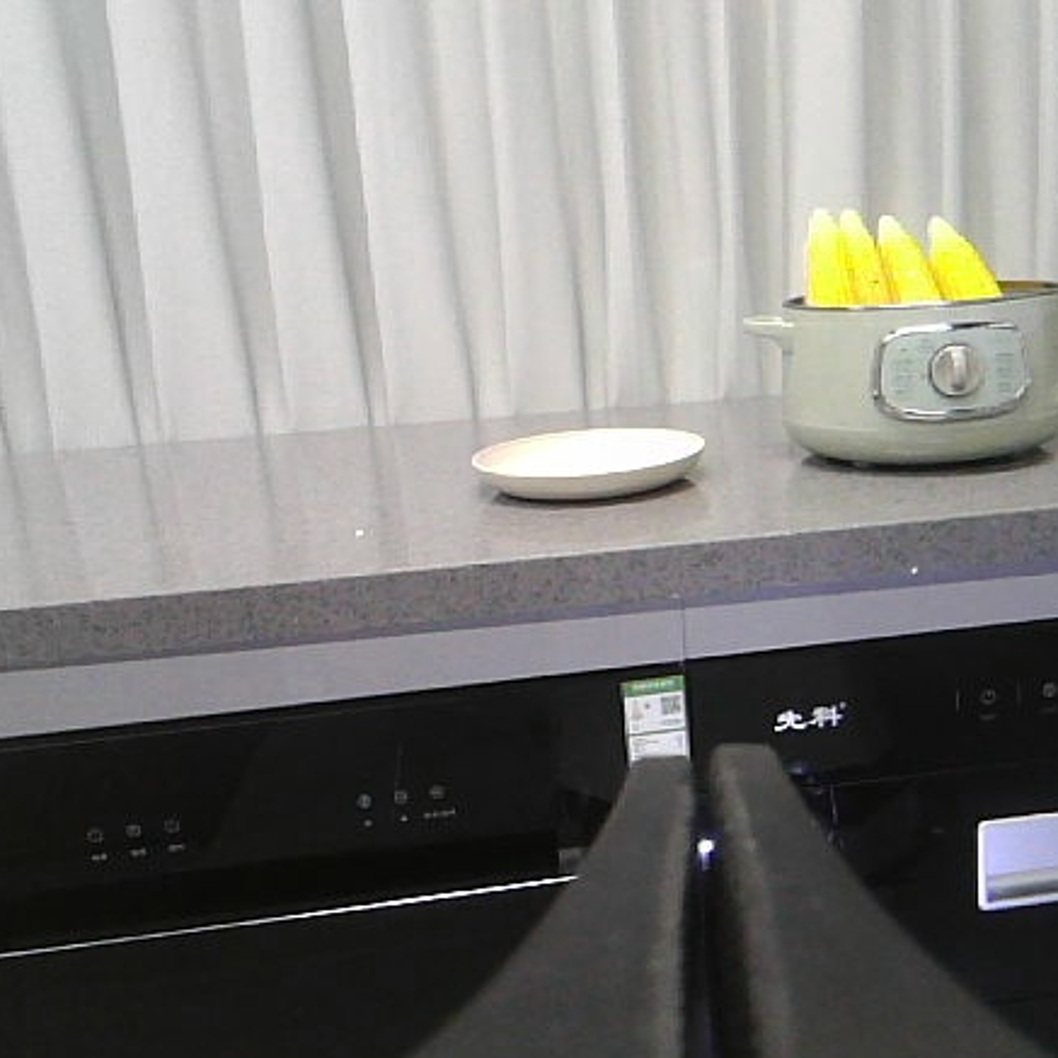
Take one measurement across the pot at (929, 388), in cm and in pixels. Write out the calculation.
True size ≈ 12.1 cm
Edge pixels: (923, 303), (935, 460)
Apparent size = √((935 - 923)² + (460 - 303)²) = 157 px
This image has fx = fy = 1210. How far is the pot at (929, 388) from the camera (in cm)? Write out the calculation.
Depth = focal length × true size / apparent size = 1210 × 12.1 / 157 = 93.3 cm
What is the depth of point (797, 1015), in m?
0.074
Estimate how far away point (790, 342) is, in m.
1.004
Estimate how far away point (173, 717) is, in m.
0.801
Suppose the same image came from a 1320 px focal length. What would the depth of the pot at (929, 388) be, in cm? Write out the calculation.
Depth = focal length × true size / apparent size = 1320 × 12.1 / 157 = 101.7 cm
